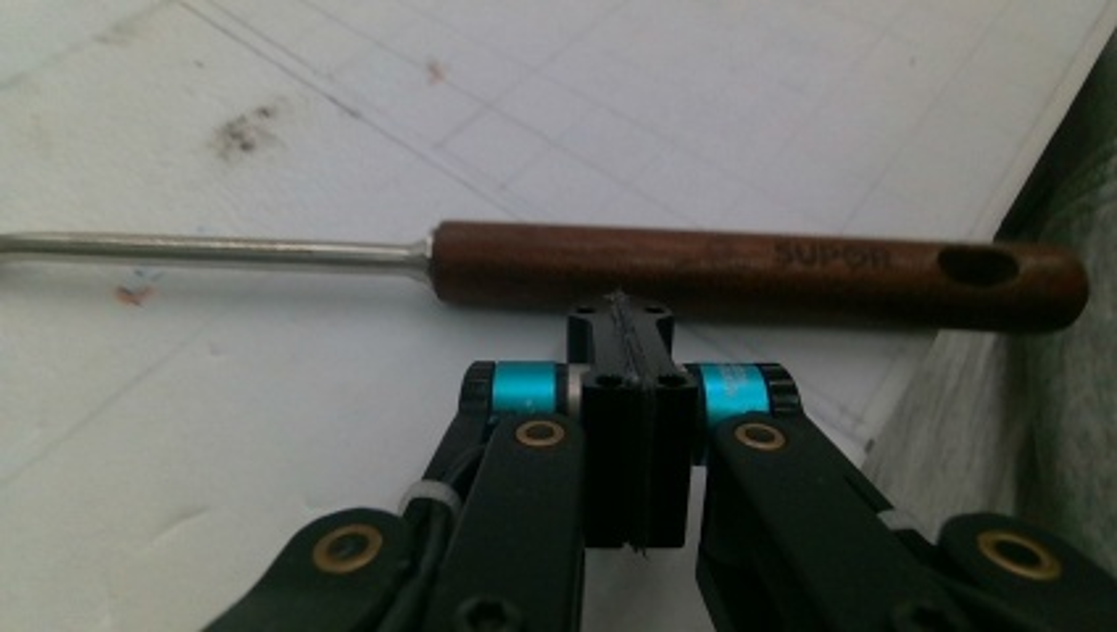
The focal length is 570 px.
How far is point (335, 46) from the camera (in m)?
0.176
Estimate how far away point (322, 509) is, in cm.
10.5
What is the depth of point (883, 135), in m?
0.149
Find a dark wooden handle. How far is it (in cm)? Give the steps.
Location: (723, 275)
Edge pixels: (430, 263), (1086, 291)
Size in pixels = sqrt((1086 - 430)^2 + (291 - 263)^2) = 657 px
Physical size: about 13.3 cm
Depth = focal length * physical size / size in pixels = 570 * 13.3 / 657 = 11.5 cm
